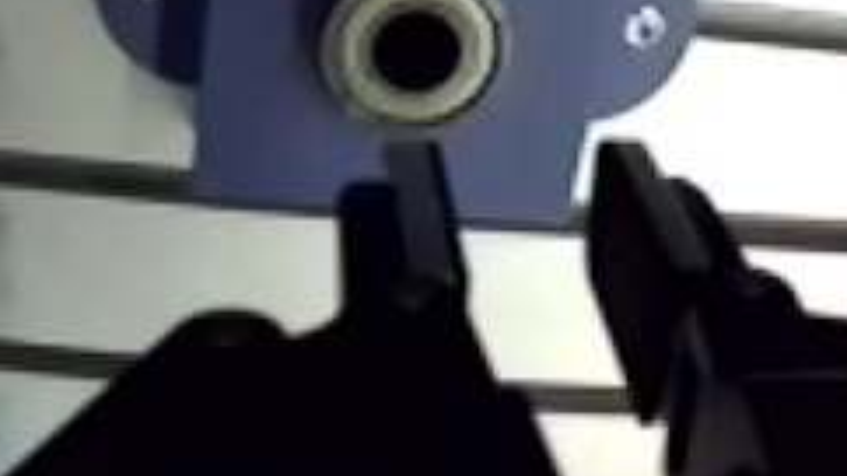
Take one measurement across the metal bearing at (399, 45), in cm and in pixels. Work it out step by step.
Actual size ~ 3.3 cm
Edge pixels: (320, 45), (505, 45)
Size in the image = 505 - 320 = 185 px
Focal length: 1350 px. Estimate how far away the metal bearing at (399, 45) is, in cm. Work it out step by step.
Depth = focal length * actual size / size in the image = 1350 * 3.3 / 185 = 24.1 cm
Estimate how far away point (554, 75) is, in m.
0.248
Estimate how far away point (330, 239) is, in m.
0.292
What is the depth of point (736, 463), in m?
0.113
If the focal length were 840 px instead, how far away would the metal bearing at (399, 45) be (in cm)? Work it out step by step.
Depth = focal length * actual size / size in the image = 840 * 3.3 / 185 = 15.0 cm
